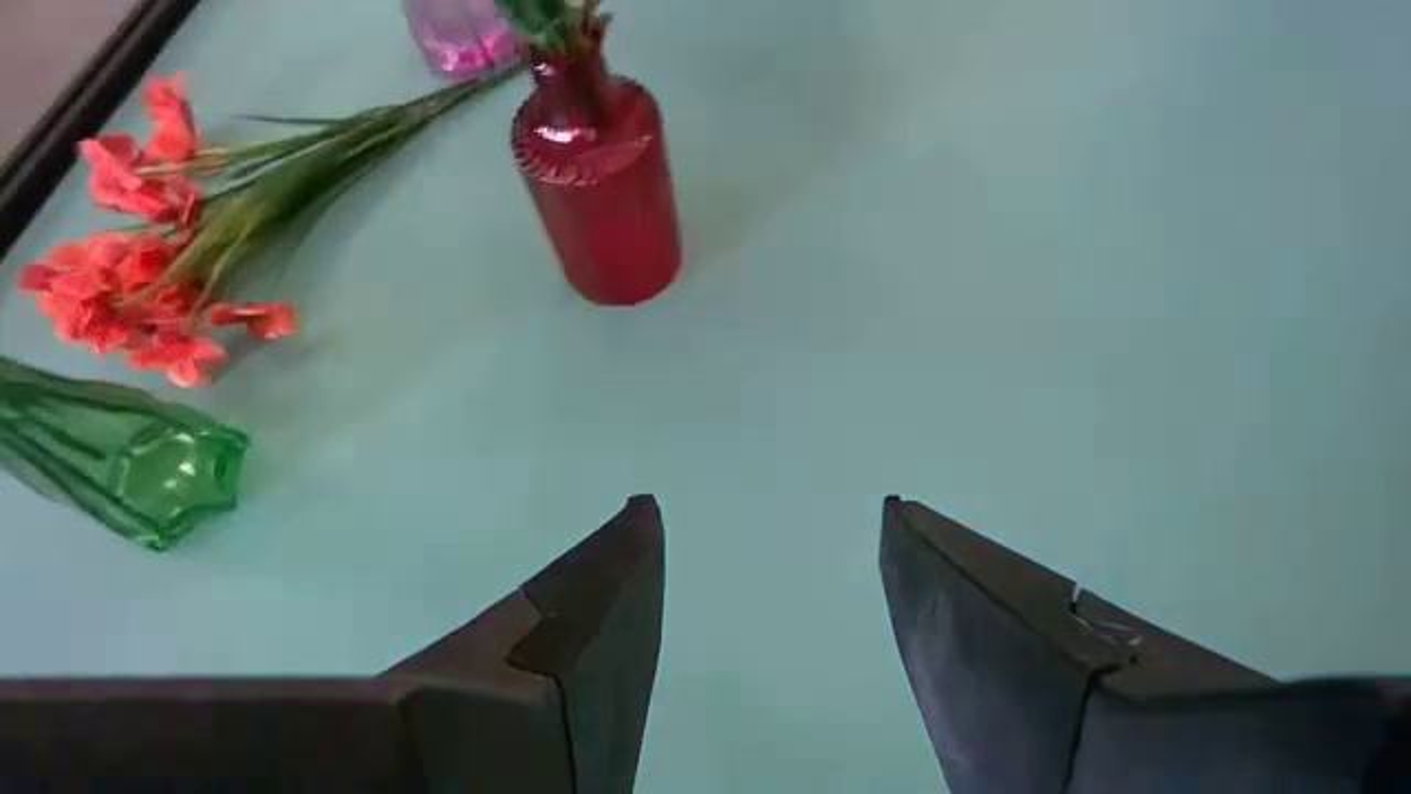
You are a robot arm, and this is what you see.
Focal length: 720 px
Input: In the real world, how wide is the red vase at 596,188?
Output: ~5.5 centimeters
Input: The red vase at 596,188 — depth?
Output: ~26.4 centimeters
